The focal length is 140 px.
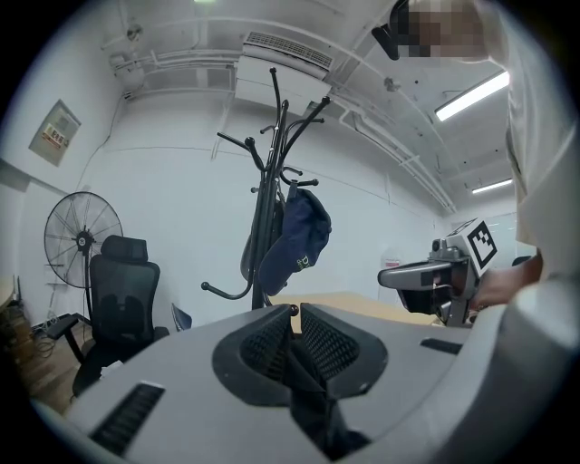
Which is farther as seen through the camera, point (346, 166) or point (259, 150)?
point (346, 166)

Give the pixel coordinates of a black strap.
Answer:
(313,400)

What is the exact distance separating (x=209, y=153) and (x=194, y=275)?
1185mm

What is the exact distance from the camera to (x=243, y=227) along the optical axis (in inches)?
46.87

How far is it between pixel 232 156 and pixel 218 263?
1.063 meters

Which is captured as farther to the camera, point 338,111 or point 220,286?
point 338,111

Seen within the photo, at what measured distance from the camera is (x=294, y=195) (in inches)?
13.33

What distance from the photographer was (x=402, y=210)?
2.008 meters

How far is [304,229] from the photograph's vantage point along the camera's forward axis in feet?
1.066

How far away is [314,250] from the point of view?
0.328 meters

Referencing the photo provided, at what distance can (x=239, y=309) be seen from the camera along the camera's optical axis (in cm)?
107.8

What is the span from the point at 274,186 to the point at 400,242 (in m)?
2.358

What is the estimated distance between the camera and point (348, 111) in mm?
1159

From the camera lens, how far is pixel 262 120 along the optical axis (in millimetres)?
1394

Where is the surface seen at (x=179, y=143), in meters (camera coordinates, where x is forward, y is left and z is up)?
(1.065, 1.189, 0.952)

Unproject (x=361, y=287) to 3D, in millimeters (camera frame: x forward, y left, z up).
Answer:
(1512, -860, -681)

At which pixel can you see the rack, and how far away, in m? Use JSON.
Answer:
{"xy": [273, 182], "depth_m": 0.348}

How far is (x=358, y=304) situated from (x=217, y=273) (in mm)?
1317

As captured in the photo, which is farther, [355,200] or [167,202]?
[355,200]
